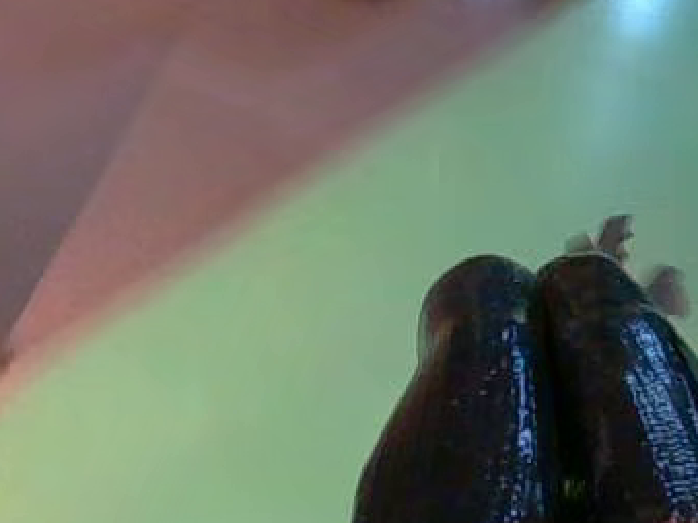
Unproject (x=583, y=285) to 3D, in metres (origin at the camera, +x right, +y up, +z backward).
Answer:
(0.024, -0.002, -0.082)

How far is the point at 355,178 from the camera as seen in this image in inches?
10.94

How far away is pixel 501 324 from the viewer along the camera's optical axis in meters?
0.075

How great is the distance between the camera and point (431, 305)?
0.087 m

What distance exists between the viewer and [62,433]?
22.1cm

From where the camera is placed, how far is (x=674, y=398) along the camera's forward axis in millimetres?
63

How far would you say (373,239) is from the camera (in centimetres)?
25.6

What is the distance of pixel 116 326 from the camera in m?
0.246

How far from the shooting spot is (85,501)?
20.6cm

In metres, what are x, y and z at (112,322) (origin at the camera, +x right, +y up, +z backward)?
(-0.065, -0.017, -0.246)

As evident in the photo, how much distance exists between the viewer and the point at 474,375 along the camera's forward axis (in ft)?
0.224
